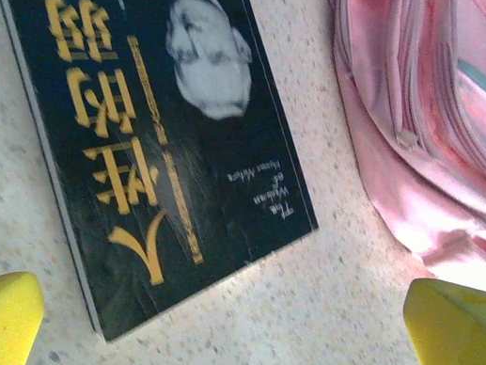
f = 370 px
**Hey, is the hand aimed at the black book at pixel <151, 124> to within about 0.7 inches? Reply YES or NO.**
NO

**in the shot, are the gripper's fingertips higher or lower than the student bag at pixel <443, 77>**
lower

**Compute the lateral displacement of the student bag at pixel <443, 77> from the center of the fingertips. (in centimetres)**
right by 15.6 centimetres

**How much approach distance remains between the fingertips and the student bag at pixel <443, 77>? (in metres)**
0.192 metres

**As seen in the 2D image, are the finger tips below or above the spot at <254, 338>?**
above

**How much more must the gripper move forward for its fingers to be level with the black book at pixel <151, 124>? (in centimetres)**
10.3 centimetres

